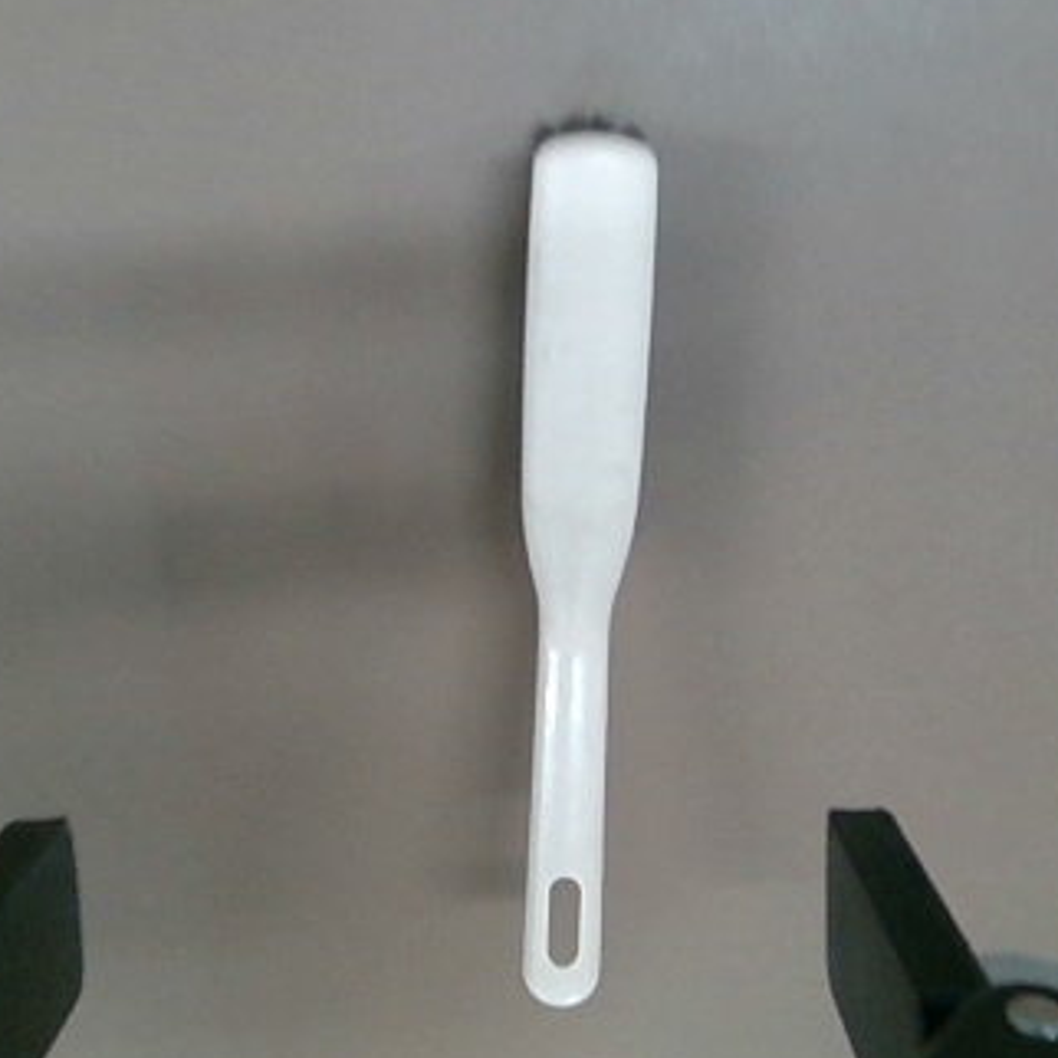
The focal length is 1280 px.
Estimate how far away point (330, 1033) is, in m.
0.51
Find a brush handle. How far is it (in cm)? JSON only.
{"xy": [589, 179], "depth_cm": 38.7}
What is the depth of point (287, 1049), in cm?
51.6
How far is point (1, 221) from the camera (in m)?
0.44
